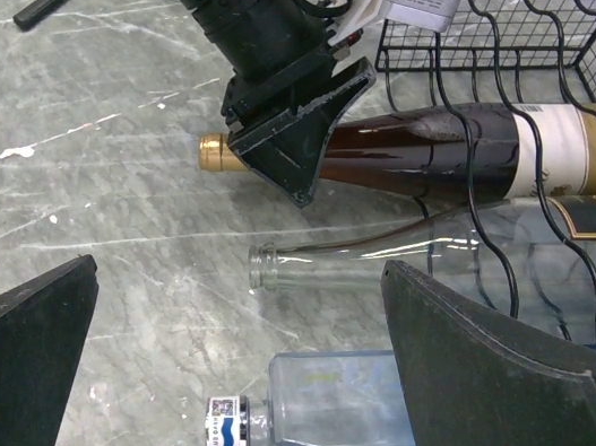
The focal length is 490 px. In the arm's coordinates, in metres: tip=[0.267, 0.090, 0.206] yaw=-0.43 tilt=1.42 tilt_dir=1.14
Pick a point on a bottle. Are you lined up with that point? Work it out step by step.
Bottle: pixel (328, 433)
Spot straight below the gripper: (251, 400)
Error right in the image ≈ 0.039 m
Error up in the image ≈ -0.030 m
Image right, in the arm's axes = (cos(yaw), sin(yaw)) = (cos(-0.43), sin(-0.43)) = (0.909, -0.417)
Image up, in the arm's axes = (-sin(yaw), cos(yaw)) = (0.417, 0.909)
Move = error right · image right + error up · image up = 0.039 · (0.909, -0.417) + (-0.030) · (0.417, 0.909) = (0.023, -0.044) m
Target = tip + move = (0.267, 0.090) + (0.023, -0.044) = (0.290, 0.046) m
Distance to move = √(0.023² + (-0.044)²) = 0.050 m
Lined up (within 0.02 m)? 0.050 ≥ 0.02, so no
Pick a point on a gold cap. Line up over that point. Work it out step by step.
Gold cap: pixel (217, 159)
Spot straight below the gripper: (251, 400)
Error right in the image ≈ -0.023 m
Error up in the image ≈ 0.153 m
Image right, in the arm's axes = (cos(yaw), sin(yaw)) = (cos(-0.43), sin(-0.43)) = (0.909, -0.417)
Image up, in the arm's axes = (-sin(yaw), cos(yaw)) = (0.417, 0.909)
Move = error right · image right + error up · image up = -0.023 · (0.909, -0.417) + 0.153 · (0.417, 0.909) = (0.043, 0.149) m
Target = tip + move = (0.267, 0.090) + (0.043, 0.149) = (0.310, 0.239) m
Distance to move = √(0.043² + 0.149²) = 0.155 m
Lined up before the move (within 0.02 m)? 0.155 ≥ 0.02, so no
